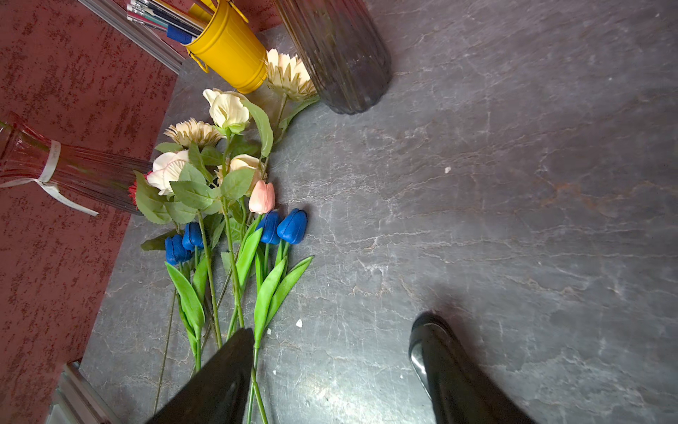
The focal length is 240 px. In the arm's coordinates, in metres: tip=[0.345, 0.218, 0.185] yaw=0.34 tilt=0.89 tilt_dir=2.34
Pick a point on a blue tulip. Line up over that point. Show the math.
Blue tulip: pixel (293, 225)
Going straight down, the gripper lands at: (415, 313)
Offset right in the image: about -0.135 m
Offset up in the image: about 0.092 m
Image right, in the arm's axes = (cos(yaw), sin(yaw)) = (cos(0.34), sin(0.34)) = (0.943, 0.333)
Image up, in the arm's axes = (-sin(yaw), cos(yaw)) = (-0.333, 0.943)
Move = offset right * image right + offset up * image up = -0.135 * (0.943, 0.333) + 0.092 * (-0.333, 0.943) = (-0.158, 0.042) m
New position = tip + move = (0.345, 0.218) + (-0.158, 0.042) = (0.187, 0.260) m
Distance to move = sqrt((-0.158)^2 + 0.042^2) = 0.163 m
Lined up before the move (within 0.02 m)? 0.163 >= 0.02, so no
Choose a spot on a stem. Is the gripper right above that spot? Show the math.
Stem: pixel (208, 253)
Going straight down, the gripper lands at: (415, 313)
Offset right in the image: about -0.297 m
Offset up in the image: about 0.070 m
Image right, in the arm's axes = (cos(yaw), sin(yaw)) = (cos(0.34), sin(0.34)) = (0.943, 0.333)
Image up, in the arm's axes = (-sin(yaw), cos(yaw)) = (-0.333, 0.943)
Move = offset right * image right + offset up * image up = -0.297 * (0.943, 0.333) + 0.070 * (-0.333, 0.943) = (-0.303, -0.033) m
New position = tip + move = (0.345, 0.218) + (-0.303, -0.033) = (0.042, 0.185) m
Distance to move = sqrt((-0.303)^2 + (-0.033)^2) = 0.305 m
Lined up (within 0.02 m)? 0.305 >= 0.02, so no
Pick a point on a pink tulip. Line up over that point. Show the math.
Pink tulip: pixel (262, 199)
Going straight down, the gripper lands at: (415, 313)
Offset right in the image: about -0.189 m
Offset up in the image: about 0.134 m
Image right, in the arm's axes = (cos(yaw), sin(yaw)) = (cos(0.34), sin(0.34)) = (0.943, 0.333)
Image up, in the arm's axes = (-sin(yaw), cos(yaw)) = (-0.333, 0.943)
Move = offset right * image right + offset up * image up = -0.189 * (0.943, 0.333) + 0.134 * (-0.333, 0.943) = (-0.223, 0.063) m
New position = tip + move = (0.345, 0.218) + (-0.223, 0.063) = (0.122, 0.281) m
Distance to move = sqrt((-0.223)^2 + 0.063^2) = 0.232 m
Lined up before the move (within 0.02 m)? 0.232 >= 0.02, so no
